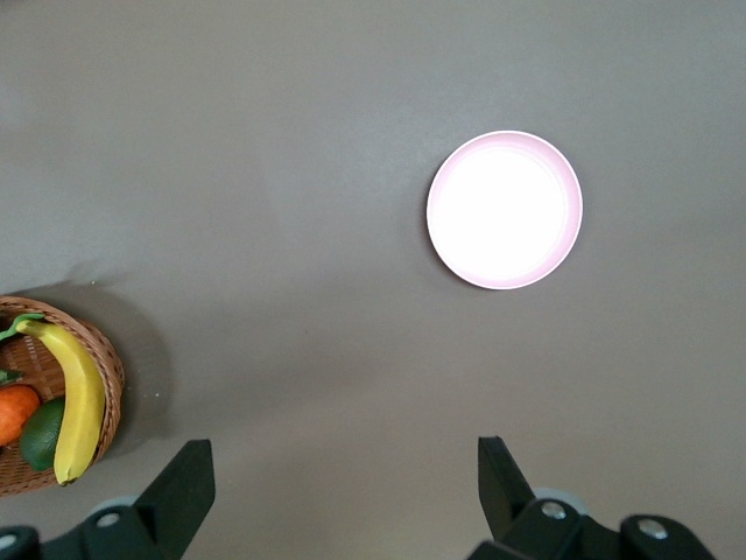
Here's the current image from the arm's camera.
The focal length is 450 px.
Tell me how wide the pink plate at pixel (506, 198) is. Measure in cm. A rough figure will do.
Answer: I'd say 20 centimeters.
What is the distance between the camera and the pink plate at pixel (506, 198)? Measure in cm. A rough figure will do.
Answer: Estimated at 58 centimeters.
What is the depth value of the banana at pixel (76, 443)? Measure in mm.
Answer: The camera is 514 millimeters from the banana at pixel (76, 443).
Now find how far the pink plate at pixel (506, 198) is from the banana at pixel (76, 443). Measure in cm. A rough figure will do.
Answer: About 59 centimeters, straight-line.
